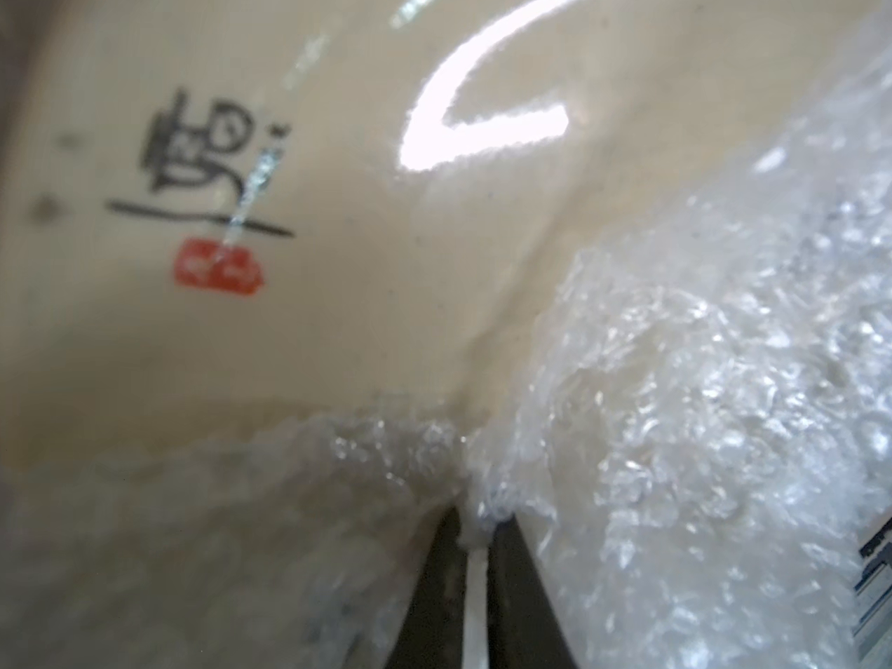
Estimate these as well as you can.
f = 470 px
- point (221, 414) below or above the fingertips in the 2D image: Above
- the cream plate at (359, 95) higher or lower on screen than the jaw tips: Higher
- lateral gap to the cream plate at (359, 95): Left by 1.5 centimetres
